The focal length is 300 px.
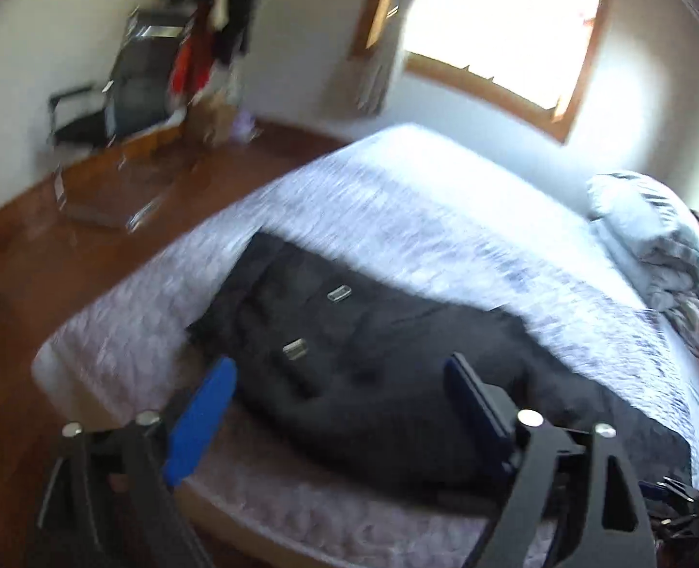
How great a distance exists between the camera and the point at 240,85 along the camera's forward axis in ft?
7.033

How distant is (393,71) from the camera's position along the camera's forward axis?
1.719 m

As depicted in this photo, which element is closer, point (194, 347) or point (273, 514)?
point (273, 514)

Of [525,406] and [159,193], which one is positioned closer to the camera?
[525,406]

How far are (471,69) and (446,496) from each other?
253.9cm

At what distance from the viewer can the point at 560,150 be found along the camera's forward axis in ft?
5.660

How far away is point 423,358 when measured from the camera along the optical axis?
0.788 feet

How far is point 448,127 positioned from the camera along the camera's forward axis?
1958 millimetres

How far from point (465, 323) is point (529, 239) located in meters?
0.686

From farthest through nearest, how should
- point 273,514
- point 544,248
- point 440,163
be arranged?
point 440,163
point 544,248
point 273,514

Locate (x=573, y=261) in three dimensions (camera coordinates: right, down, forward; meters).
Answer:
(0.786, -0.078, 0.818)

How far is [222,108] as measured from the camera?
1.976m

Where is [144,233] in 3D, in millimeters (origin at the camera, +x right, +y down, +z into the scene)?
(-943, -235, 1117)

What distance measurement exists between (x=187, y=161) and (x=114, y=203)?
73.2cm

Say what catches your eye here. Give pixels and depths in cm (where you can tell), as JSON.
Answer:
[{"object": "bed", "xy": [424, 215], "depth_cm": 65.0}, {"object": "crumpled grey duvet", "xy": [652, 234]}, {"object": "black chair", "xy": [129, 94], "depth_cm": 105.2}]

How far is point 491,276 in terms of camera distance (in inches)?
20.69

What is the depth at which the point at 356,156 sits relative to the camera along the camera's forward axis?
0.871 metres

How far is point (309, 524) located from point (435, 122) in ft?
7.858
